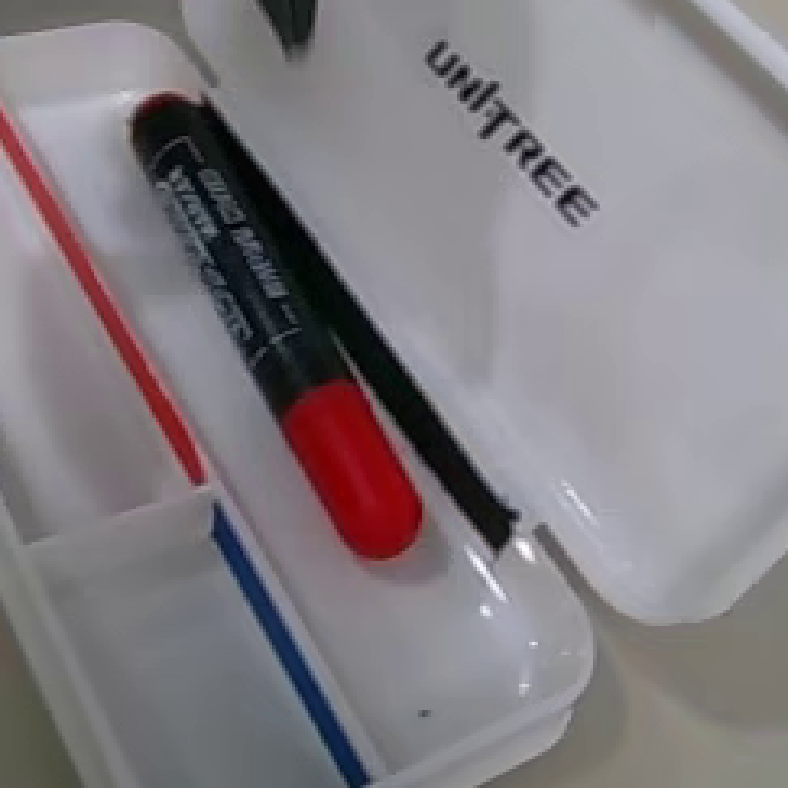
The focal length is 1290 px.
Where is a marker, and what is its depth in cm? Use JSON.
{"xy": [303, 377], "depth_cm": 25.2}
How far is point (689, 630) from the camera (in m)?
0.247
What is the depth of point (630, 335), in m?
0.234
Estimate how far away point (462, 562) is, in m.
0.246
